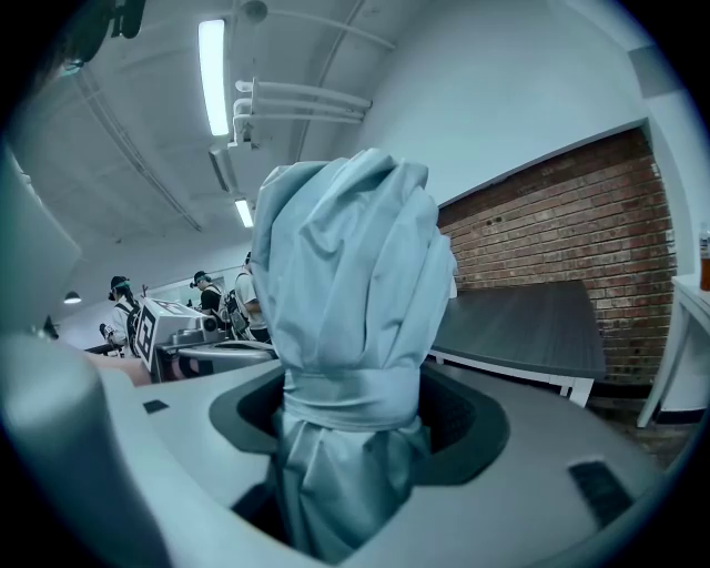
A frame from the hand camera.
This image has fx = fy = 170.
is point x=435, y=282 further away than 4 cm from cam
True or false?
true
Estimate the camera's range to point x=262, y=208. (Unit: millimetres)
Looks like 72 mm.
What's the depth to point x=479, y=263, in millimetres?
It's about 1049 mm away.
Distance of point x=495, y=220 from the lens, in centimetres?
87.8 cm, roughly.
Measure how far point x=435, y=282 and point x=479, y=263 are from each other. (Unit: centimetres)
About 131.2 cm.
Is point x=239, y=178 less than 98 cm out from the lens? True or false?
false
